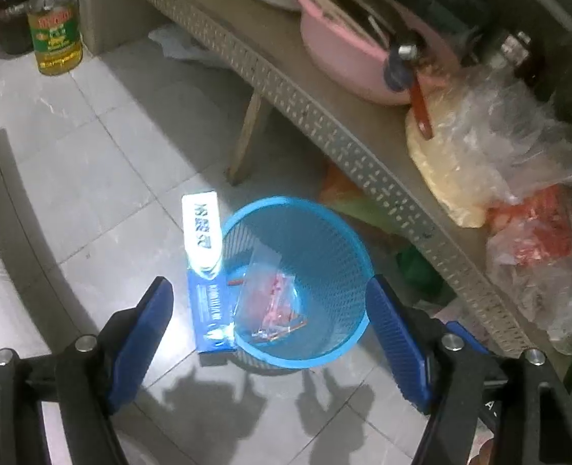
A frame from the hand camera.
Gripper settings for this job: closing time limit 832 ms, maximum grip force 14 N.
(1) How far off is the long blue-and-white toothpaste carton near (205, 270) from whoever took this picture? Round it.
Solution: 39 cm
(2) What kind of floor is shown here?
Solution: Grey tiles
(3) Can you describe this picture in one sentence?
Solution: A two-jawed black gripper reaches down toward a round blue tub and a long blue-and-white box on a tiled floor, beside a metal shelf holding a pink basin and plastic bags.
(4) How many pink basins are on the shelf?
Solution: One
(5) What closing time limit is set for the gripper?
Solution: The closing time limit is 832 ms.
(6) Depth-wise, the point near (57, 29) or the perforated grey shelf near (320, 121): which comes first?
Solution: the perforated grey shelf
